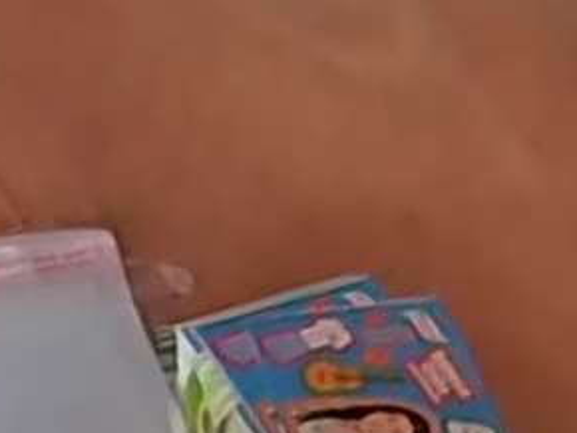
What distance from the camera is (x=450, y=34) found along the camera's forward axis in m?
0.63

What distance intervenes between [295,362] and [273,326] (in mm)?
16

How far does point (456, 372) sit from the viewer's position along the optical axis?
402 mm

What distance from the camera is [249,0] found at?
64.4 centimetres

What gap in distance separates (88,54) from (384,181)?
0.14 m

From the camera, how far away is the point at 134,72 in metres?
0.58

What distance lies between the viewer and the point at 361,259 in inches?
19.77

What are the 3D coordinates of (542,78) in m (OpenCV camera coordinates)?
(0.106, -0.058, 0.609)

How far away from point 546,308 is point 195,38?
20.5 centimetres

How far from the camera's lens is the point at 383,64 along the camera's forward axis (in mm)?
606

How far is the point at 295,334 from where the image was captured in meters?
0.41

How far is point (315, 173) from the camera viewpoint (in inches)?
21.22

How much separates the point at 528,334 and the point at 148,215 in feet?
0.45

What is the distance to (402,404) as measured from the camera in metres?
0.39

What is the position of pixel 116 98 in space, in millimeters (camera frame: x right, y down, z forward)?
(-67, -46, 567)

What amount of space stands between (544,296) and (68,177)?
0.569 feet

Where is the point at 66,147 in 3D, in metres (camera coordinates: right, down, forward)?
(-0.082, -0.025, 0.538)

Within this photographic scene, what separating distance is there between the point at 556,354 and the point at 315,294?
93 millimetres
